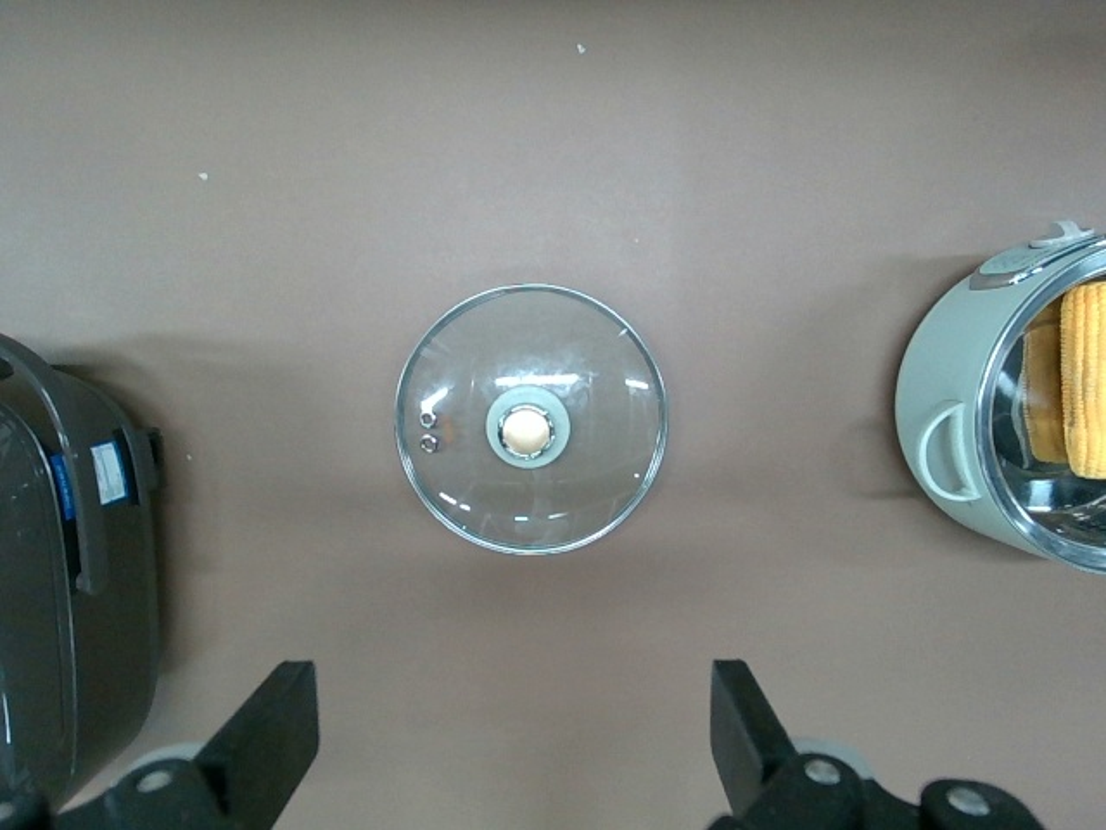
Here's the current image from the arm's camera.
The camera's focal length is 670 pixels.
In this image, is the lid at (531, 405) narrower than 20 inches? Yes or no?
yes

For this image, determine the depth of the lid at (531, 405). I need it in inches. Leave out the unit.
21.8

